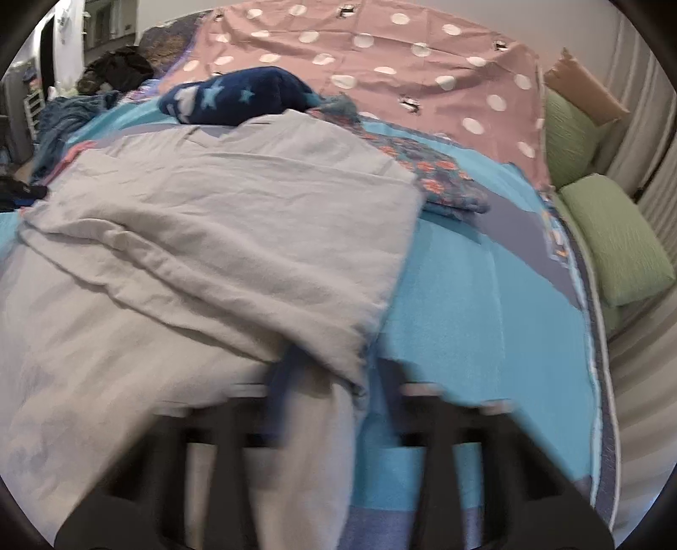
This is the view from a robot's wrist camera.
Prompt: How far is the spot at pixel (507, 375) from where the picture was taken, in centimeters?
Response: It's about 15.3 centimeters away.

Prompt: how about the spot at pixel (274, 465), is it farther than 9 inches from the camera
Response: no

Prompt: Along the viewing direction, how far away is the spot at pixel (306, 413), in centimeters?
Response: The spot at pixel (306, 413) sits about 11.1 centimeters away.

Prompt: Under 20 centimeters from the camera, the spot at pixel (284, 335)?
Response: yes

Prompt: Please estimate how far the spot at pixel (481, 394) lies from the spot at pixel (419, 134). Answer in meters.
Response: 0.576 meters

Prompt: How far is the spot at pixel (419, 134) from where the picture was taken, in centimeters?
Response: Around 52.9 centimeters.

